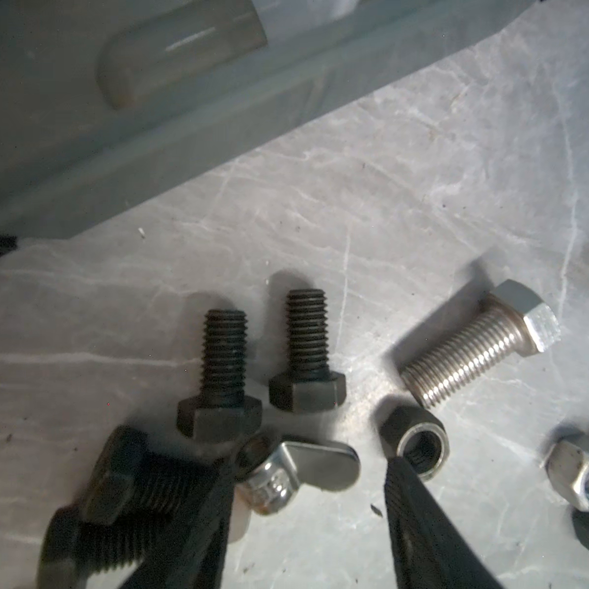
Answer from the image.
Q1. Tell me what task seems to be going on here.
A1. A gripper seems to be picking up or sorting loose nuts and bolts.

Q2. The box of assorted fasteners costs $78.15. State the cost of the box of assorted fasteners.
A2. $78.15

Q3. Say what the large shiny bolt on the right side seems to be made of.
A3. It seems to be made of metal, possibly steel.

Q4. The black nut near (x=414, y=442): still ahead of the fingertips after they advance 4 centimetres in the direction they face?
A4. Nope

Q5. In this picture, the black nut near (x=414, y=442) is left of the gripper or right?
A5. right

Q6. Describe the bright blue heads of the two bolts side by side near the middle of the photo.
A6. The heads of those two bolts are not bright blue; they are dark grey or black.

